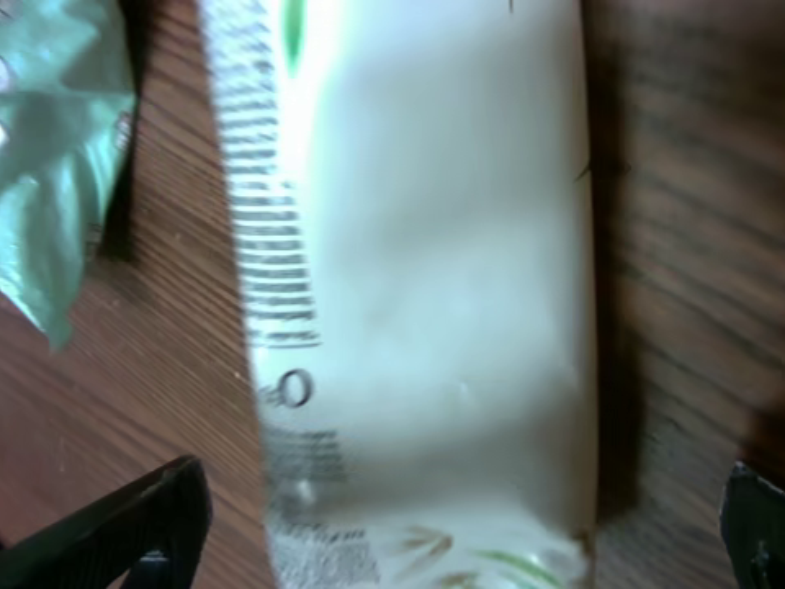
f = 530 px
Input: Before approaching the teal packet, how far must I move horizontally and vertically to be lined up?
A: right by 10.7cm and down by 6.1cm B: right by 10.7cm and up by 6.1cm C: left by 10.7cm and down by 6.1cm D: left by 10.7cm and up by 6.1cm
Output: D
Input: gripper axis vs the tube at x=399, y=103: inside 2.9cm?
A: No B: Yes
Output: A
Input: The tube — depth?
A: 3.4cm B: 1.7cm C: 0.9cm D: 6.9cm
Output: D
